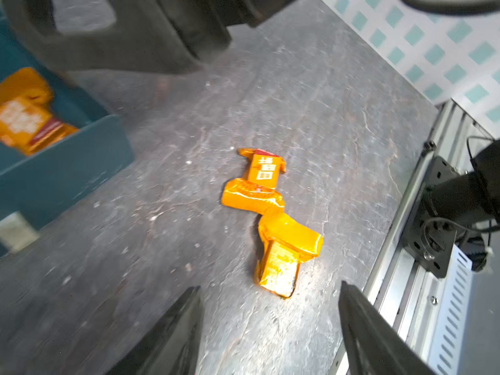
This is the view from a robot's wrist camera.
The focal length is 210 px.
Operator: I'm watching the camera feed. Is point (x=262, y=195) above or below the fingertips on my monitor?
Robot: Above
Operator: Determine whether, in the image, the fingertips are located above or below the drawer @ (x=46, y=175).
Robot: Below
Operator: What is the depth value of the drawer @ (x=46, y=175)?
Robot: 14.6 cm
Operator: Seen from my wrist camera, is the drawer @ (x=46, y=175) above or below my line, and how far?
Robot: Up 2.6 cm
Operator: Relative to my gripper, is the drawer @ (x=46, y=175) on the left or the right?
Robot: Left
